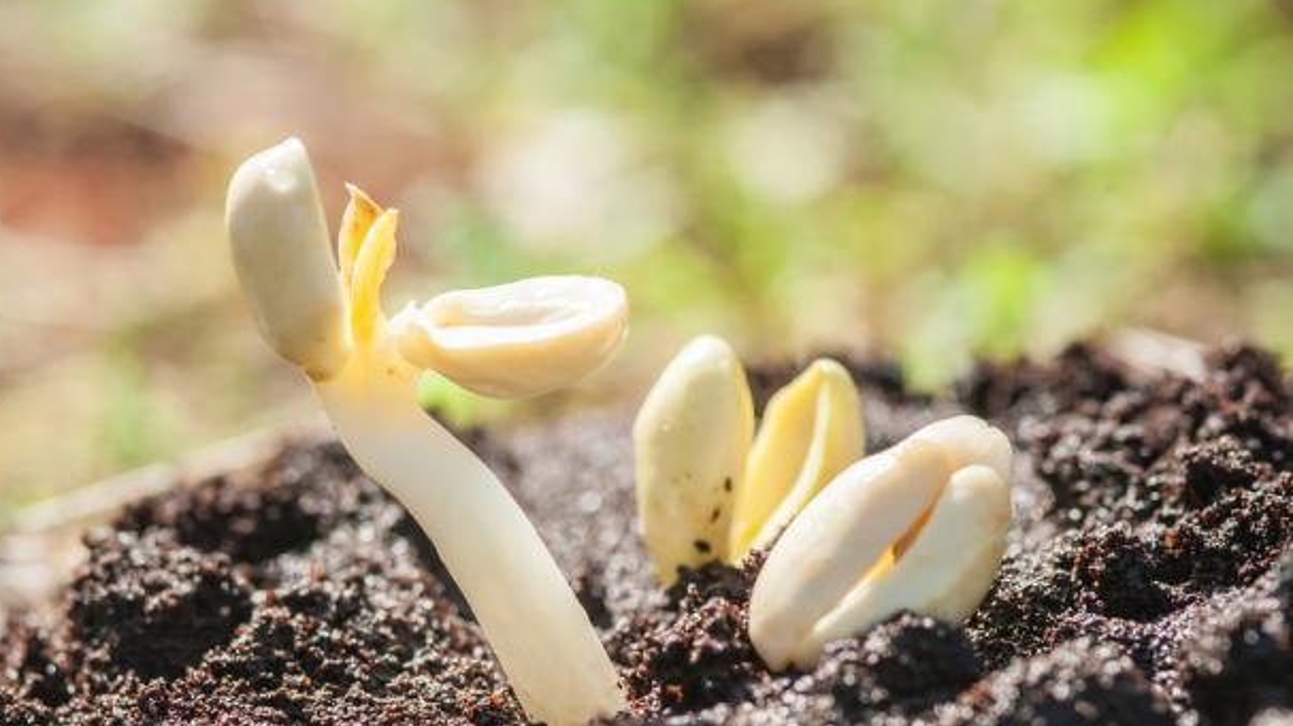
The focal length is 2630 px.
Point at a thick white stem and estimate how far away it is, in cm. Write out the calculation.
Pixel: (478, 546)
Opposite edges: (350, 363), (601, 716)
Apparent span = √((601 - 350)² + (716 - 363)²) = 433 px
Real span ≈ 3.1 cm
Depth = focal length × real span / apparent span = 2630 × 3.1 / 433 = 18.8 cm
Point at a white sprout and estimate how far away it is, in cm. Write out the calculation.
Pixel: (405, 433)
Opposite edges: (277, 147), (618, 710)
Apparent span = √((618 - 277)² + (710 - 147)²) = 658 px
Real span ≈ 4.6 cm
Depth = focal length × real span / apparent span = 2630 × 4.6 / 658 = 18.4 cm
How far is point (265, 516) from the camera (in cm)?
23.7
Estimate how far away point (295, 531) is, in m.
0.238
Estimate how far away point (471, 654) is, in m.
0.213
